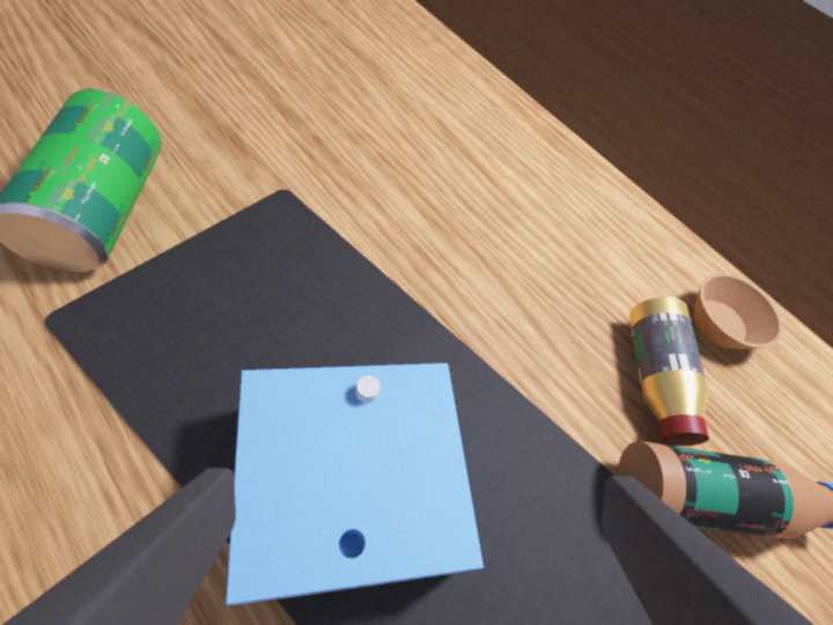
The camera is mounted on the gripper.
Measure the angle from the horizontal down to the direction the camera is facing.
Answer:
about 57 deg
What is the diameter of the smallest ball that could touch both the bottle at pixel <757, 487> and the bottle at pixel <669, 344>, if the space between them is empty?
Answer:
about 0.009 metres
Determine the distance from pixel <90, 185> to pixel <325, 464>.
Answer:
about 0.237 metres
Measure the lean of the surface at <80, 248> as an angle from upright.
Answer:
about 0 deg
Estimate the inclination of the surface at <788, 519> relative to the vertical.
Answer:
about 46 deg
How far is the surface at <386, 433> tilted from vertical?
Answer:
about 90 deg
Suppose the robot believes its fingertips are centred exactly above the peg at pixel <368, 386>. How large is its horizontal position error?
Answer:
about 0.079 metres
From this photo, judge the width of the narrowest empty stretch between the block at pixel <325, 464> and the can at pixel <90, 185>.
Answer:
about 0.139 metres
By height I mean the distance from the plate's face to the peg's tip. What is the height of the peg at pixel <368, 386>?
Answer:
about 0.009 metres
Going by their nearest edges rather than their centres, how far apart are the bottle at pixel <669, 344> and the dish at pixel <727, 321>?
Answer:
about 0.022 metres
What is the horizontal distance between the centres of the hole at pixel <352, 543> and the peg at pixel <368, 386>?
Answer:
about 0.077 metres
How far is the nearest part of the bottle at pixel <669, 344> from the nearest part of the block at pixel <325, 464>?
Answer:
about 0.163 metres
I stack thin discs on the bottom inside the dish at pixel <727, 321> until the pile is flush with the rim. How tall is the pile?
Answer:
about 0.023 metres
